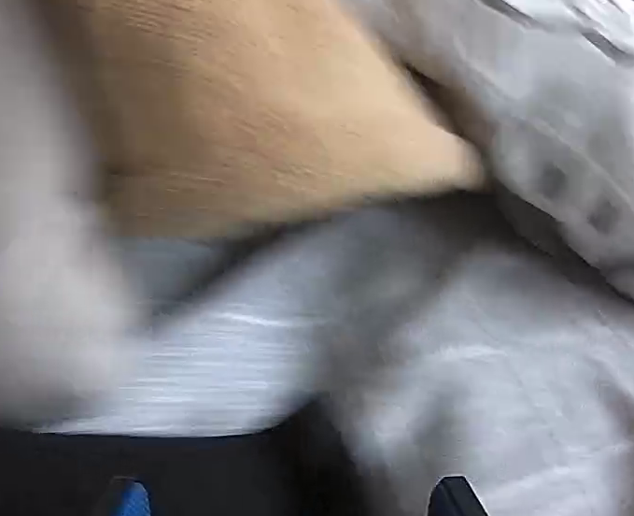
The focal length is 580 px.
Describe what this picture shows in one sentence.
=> A blurry close-up shows a tan, cushion-like item among rumpled grey and whitish soft items, with the tips of two gripper fingers at the bottom edge.
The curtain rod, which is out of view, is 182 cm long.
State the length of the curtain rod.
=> The curtain rod is 182 cm long.
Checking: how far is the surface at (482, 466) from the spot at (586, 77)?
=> Around 18.8 cm.
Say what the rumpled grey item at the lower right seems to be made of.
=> Soft fabric
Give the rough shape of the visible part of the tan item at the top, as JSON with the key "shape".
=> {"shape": "rounded corner"}
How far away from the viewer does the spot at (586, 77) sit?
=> Around 25.1 cm.
